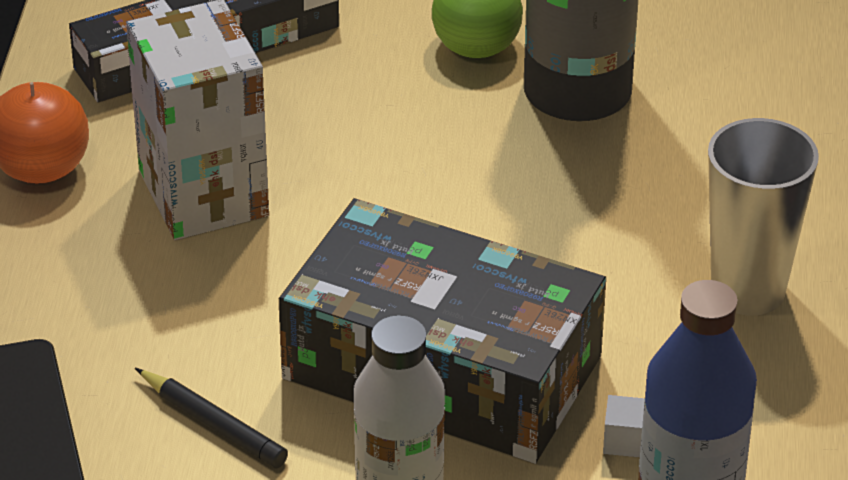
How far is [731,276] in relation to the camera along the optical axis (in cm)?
173.6

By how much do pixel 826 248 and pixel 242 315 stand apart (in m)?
0.383

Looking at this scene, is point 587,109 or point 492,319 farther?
point 587,109

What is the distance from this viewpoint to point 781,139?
1724 millimetres

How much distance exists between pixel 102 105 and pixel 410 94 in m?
0.213

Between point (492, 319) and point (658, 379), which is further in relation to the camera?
point (492, 319)

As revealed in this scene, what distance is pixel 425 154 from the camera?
73.79 inches

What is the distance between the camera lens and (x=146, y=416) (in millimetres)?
1687

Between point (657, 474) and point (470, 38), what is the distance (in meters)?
0.472

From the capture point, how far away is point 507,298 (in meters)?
1.666

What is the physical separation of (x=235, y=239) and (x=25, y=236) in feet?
0.451

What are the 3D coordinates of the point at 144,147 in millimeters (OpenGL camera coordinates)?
(-184, 61, -1823)

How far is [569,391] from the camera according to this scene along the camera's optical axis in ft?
5.512

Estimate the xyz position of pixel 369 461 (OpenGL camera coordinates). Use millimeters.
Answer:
(-31, -126, -1573)

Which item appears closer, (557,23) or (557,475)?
(557,475)

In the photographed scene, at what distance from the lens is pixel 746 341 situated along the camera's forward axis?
1738mm

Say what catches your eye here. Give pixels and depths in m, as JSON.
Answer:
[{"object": "bottle", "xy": [699, 394], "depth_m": 1.497}, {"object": "block", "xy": [623, 426], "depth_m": 1.647}]

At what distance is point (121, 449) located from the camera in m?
1.666
